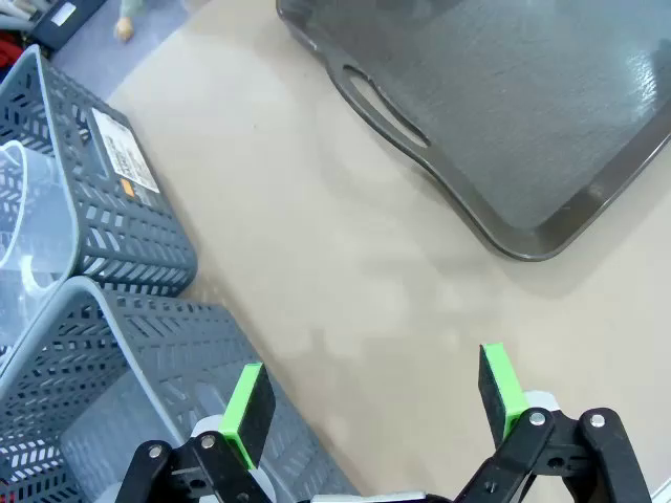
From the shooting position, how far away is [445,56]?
0.245m

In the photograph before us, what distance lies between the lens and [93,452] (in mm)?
286

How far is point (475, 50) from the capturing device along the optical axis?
0.240 meters

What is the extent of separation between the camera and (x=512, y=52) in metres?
0.233

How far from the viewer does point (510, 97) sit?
0.760ft

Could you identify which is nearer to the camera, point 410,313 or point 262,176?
point 410,313

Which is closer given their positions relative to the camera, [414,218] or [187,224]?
[414,218]

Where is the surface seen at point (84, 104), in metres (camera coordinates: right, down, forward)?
(-0.199, -0.121, 0.235)

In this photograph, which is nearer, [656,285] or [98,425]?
[656,285]

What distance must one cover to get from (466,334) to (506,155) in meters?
0.121

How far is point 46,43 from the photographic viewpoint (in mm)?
1639

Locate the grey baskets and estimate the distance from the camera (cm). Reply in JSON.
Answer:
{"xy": [127, 241], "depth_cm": 19.8}

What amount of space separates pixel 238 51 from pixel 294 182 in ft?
0.460

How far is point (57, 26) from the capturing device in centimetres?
159.6

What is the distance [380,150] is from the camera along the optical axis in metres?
0.254

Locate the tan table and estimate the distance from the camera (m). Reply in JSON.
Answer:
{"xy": [346, 272], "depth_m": 0.252}

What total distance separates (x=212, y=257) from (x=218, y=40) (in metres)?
0.201

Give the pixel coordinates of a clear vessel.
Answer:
[21, 210]

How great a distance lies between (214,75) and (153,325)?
0.228m

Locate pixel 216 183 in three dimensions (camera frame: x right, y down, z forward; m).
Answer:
(-0.094, -0.057, 0.282)
